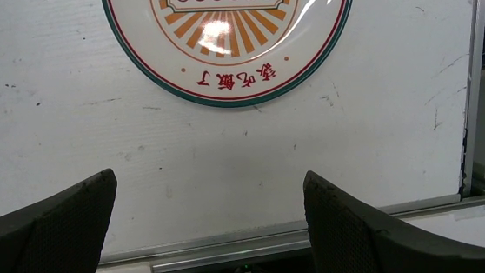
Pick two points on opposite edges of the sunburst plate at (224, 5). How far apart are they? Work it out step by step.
Physical span: about 19.2 cm
Edge pixels: (108, 16), (347, 16)
Span in pixels = 347 - 108 = 239 px
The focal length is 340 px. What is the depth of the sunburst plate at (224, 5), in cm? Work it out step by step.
Distance = focal length * physical span / span in pixels = 340 * 19.2 / 239 = 27.3 cm
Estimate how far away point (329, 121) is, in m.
0.334
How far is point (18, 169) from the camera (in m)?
0.317
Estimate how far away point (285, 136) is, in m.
0.334
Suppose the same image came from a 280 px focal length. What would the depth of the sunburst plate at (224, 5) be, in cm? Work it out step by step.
Distance = focal length * physical span / span in pixels = 280 * 19.2 / 239 = 22.5 cm
